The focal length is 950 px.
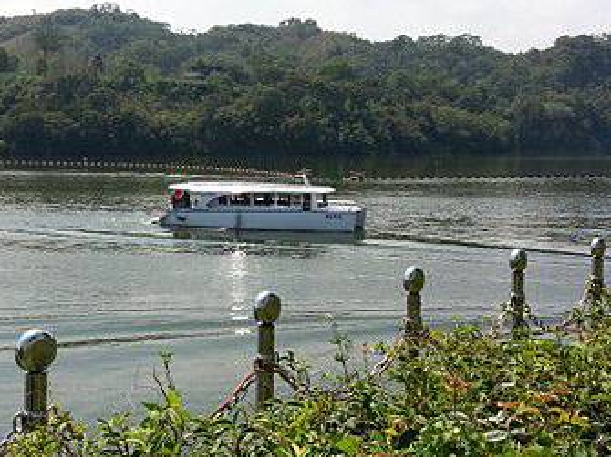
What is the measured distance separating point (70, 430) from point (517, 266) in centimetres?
768

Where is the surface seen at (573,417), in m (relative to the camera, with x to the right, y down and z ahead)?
(0.99, 0.70, 3.58)

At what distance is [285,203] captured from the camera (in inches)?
1443

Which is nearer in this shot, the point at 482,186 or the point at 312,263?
the point at 312,263

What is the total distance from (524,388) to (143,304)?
17391 mm

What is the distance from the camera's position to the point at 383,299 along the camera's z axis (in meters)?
22.7

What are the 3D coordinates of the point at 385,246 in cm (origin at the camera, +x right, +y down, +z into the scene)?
(272, 62, 3241)

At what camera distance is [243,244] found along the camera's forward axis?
1313 inches

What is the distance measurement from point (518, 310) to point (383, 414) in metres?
6.03

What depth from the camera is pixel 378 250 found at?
104ft

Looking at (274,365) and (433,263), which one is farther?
(433,263)

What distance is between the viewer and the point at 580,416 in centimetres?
386

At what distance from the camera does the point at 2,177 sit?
63.6 meters

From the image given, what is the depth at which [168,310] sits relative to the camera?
66.9ft

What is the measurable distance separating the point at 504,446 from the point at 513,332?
297cm

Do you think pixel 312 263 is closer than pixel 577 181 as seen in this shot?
Yes

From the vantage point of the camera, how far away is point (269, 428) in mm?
3556

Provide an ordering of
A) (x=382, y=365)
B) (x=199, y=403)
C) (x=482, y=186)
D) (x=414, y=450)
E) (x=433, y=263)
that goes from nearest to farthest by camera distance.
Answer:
(x=414, y=450) < (x=382, y=365) < (x=199, y=403) < (x=433, y=263) < (x=482, y=186)

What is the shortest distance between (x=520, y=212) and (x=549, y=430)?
4331 centimetres

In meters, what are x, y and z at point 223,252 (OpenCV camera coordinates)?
(-2.70, 0.78, 31.15)

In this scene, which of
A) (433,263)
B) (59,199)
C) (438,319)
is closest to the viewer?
(438,319)

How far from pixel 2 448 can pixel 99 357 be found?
12.2 m

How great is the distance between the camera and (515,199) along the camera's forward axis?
2073 inches
